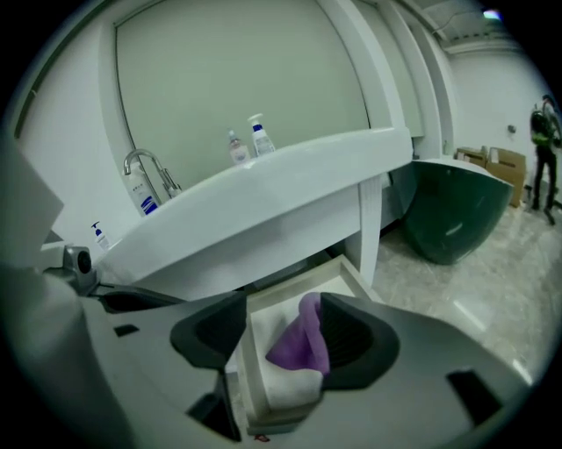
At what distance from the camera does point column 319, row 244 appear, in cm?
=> 18.2 centimetres.
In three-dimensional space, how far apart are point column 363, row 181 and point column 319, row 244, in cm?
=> 10.5 centimetres.
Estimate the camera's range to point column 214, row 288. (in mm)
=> 164 millimetres.
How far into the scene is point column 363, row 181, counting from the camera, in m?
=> 0.157 metres.
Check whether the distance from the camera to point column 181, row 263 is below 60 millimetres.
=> No.
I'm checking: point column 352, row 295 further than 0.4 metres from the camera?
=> No.
